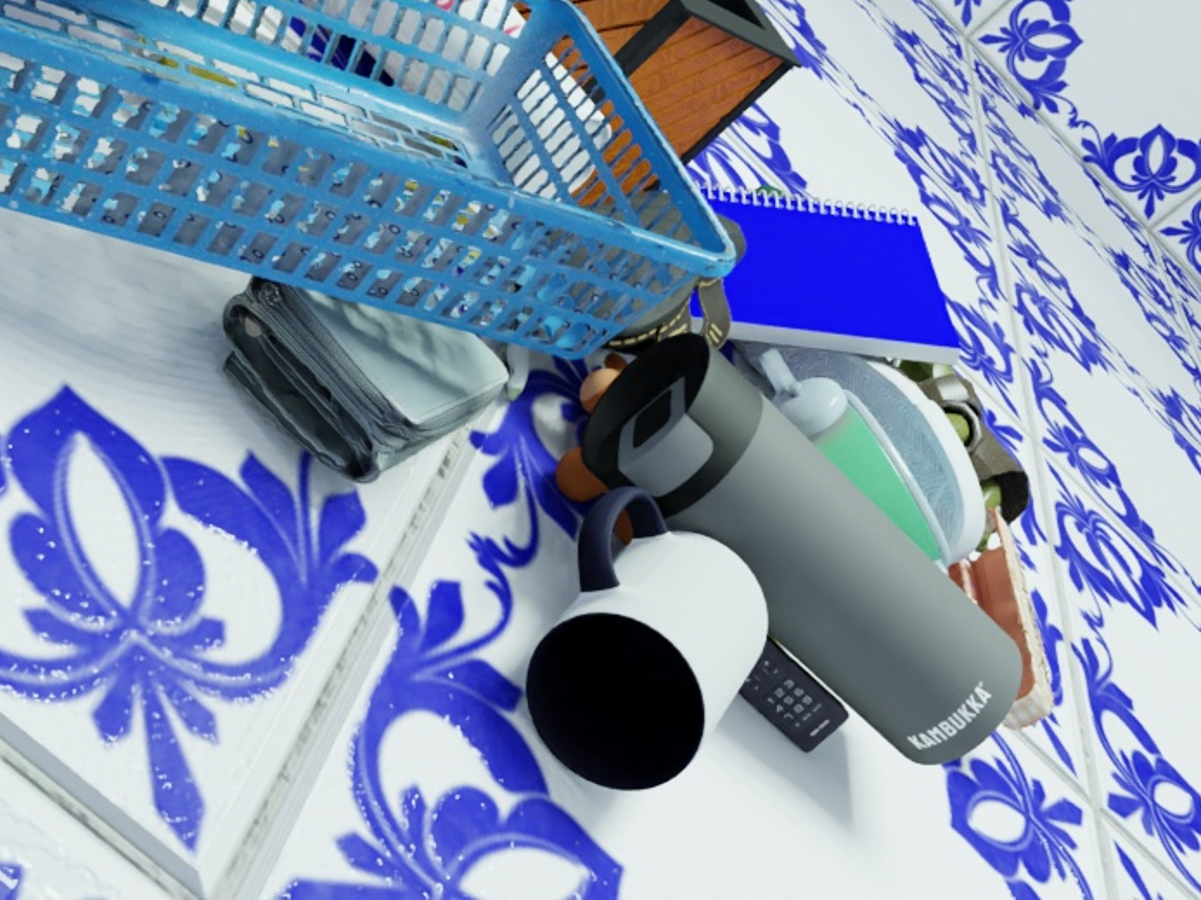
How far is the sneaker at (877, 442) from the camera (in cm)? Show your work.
Edge pixels: (746, 343), (966, 559)
Physical span across the view ~ 20.5 cm
Apparent span = sqrt((966 - 746)**2 + (559 - 343)**2) = 308 px
Focal length ~ 1590 px
Distance = focal length * physical span / apparent span = 1590 * 20.5 / 308 = 105.8 cm
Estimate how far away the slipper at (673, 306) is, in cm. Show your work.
Edge pixels: (662, 191), (612, 352)
Physical span across the view ~ 9.9 cm
Apparent span = sqrt((662 - 612)**2 + (352 - 191)**2) = 169 px
Distance = focal length * physical span / apparent span = 1590 * 9.9 / 169 = 93.1 cm
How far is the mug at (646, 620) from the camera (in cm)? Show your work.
Edge pixels: (710, 537), (560, 763)
Physical span across the view ~ 11.7 cm
Apparent span = sqrt((710 - 560)**2 + (763 - 537)**2) = 271 px
Distance = focal length * physical span / apparent span = 1590 * 11.7 / 271 = 68.6 cm
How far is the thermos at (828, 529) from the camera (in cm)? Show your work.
Edge pixels: (618, 377), (1000, 723)
Physical span across the view ~ 25.2 cm
Apparent span = sqrt((1000 - 618)**2 + (723 - 377)**2) = 515 px
Distance = focal length * physical span / apparent span = 1590 * 25.2 / 515 = 77.8 cm
